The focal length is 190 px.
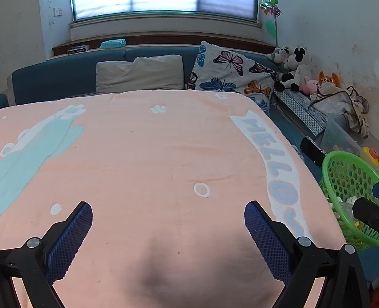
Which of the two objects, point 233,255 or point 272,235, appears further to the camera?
point 233,255

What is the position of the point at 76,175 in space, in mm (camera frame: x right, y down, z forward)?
(-194, 39, 283)

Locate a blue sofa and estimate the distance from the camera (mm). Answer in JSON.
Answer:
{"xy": [69, 76], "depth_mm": 1072}

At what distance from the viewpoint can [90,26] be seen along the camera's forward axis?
142.9cm

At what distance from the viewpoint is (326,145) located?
2.541 feet

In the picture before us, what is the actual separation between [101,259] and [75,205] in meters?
0.099

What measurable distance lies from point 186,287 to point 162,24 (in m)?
2.005

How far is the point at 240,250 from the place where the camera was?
21.5 cm

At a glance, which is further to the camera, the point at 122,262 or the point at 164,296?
the point at 122,262

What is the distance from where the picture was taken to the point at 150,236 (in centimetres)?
22.1

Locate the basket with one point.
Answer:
(352, 180)

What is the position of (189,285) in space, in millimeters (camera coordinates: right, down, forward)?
(4, 147, 176)

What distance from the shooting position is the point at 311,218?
25.4cm

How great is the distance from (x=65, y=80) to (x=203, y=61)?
983 mm

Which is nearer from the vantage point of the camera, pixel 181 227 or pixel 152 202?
pixel 181 227

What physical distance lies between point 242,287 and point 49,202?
0.300 meters

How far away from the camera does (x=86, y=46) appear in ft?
3.911

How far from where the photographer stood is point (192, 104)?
1.699 ft

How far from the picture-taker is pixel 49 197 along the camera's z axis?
0.240 m
